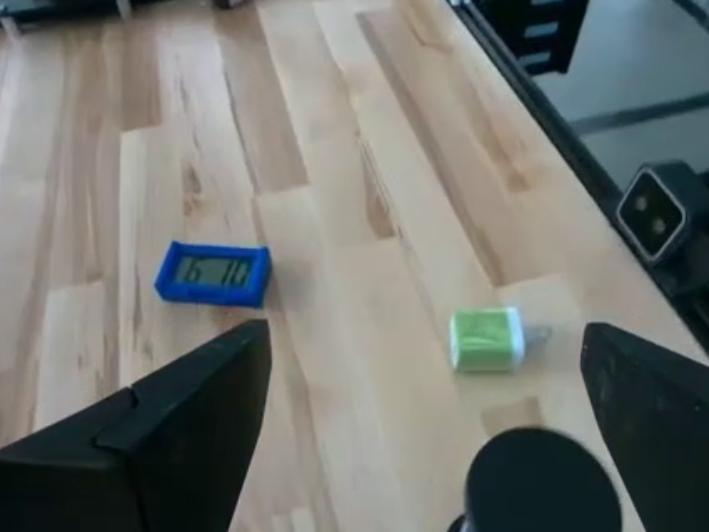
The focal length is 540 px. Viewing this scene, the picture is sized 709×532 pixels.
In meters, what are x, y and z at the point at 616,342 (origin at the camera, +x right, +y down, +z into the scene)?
(0.046, 0.013, 0.092)

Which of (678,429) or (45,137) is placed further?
(45,137)

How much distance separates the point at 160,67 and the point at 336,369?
1.113ft

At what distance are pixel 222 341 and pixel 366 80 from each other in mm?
400

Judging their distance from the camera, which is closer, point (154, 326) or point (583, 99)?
point (154, 326)

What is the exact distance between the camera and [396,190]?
37.8cm

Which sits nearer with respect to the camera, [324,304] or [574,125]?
[324,304]

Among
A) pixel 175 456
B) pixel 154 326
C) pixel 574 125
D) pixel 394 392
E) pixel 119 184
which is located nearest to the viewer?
pixel 175 456

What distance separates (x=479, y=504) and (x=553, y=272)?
201 millimetres

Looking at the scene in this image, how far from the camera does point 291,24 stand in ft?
1.70

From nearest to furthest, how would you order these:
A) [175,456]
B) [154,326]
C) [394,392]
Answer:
[175,456], [394,392], [154,326]

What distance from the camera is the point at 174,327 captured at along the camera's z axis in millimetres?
321

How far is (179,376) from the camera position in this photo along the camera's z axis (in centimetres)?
8.2

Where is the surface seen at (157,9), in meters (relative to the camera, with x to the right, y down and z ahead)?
(-0.199, -0.260, 0.549)

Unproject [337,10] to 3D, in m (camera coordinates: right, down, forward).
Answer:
(-0.016, -0.251, 0.529)

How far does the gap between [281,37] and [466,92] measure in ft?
0.61

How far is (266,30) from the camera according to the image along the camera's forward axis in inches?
20.20

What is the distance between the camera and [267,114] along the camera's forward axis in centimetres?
43.6

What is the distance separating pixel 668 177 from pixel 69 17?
54.6 cm

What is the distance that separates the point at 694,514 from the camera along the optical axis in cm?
7.3

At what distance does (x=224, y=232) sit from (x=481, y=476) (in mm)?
249

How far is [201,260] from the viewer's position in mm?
334

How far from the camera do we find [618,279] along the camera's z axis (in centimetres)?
32.3
